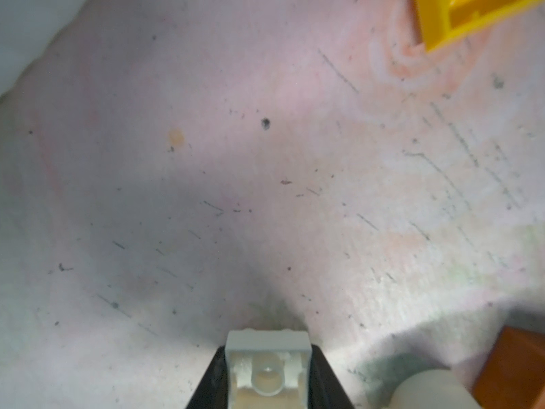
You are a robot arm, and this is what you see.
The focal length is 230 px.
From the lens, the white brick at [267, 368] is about 76mm away.
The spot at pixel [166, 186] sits 86mm from the camera.
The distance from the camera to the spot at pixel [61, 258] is 93mm.
